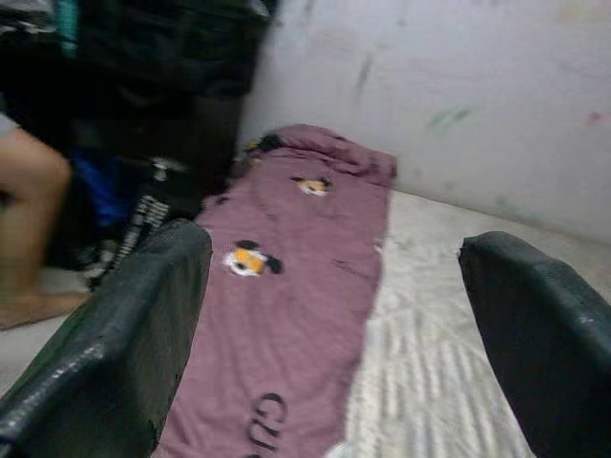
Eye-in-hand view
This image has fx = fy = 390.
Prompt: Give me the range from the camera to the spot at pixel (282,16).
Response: about 1.227 metres

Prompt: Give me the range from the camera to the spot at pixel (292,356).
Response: about 0.569 metres

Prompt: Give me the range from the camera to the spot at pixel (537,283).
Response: about 0.071 metres

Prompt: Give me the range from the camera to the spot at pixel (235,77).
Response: about 1.004 metres

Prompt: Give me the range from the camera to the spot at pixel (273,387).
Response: about 0.514 metres

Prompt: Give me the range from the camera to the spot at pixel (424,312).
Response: about 0.777 metres

